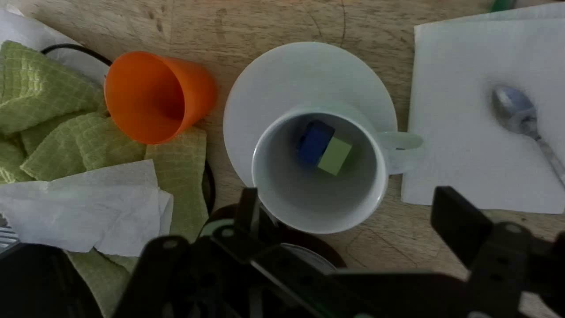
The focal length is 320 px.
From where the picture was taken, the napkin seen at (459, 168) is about 305mm away.
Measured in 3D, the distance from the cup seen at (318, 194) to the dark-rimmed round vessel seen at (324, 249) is 100mm.
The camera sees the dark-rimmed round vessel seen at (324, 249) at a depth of 349mm.
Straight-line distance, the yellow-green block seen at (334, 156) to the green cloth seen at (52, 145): 284mm.
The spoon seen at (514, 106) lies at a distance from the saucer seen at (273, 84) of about 206mm.
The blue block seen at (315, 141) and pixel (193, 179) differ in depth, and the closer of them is the blue block seen at (315, 141).
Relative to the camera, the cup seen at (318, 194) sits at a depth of 276mm.
